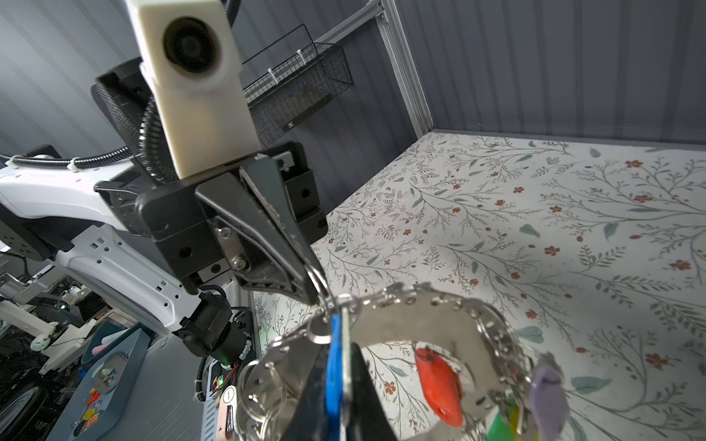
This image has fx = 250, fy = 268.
viewer distance to the surface at (382, 173) - 77.2 cm
viewer distance to the surface at (259, 316) - 57.5 cm
viewer distance to the surface at (311, 266) - 9.7 cm
viewer distance to the surface at (617, 249) - 30.9 cm
viewer distance to the surface at (222, 27) - 10.6 cm
viewer distance to the surface at (156, 236) - 12.8 cm
straight-line distance the surface at (311, 266) to the surface at (617, 249) - 41.7 cm
